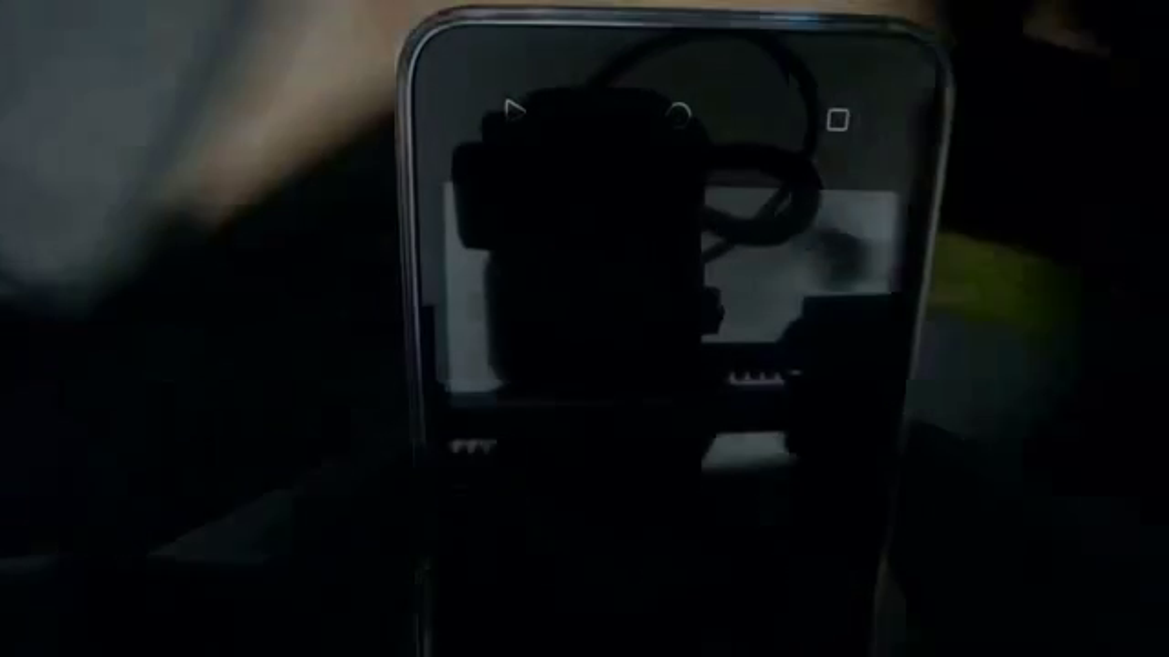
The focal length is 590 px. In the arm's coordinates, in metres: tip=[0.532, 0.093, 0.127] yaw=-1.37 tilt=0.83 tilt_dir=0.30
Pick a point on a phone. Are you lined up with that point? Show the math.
Phone: pixel (676, 365)
Spot straight below the gripper: (644, 431)
Gap right in the picture ≈ 0.005 m
Gap up in the picture ≈ 0.002 m
Picture right, in the arm's axes = (cos(yaw), sin(yaw)) = (cos(-1.37), sin(-1.37)) = (0.199, -0.980)
Picture up, in the arm's axes = (-sin(yaw), cos(yaw)) = (0.980, 0.199)
Move = gap right * picture right + gap up * picture up = 0.005 * (0.199, -0.980) + 0.002 * (0.980, 0.199) = (0.003, -0.005) m
Target = tip + move = (0.532, 0.093) + (0.003, -0.005) = (0.535, 0.088) m
Length of the move = sqrt(0.003^2 + (-0.005)^2) = 0.006 m
Lined up (within 0.02 m)? 0.006 < 0.02, so yes
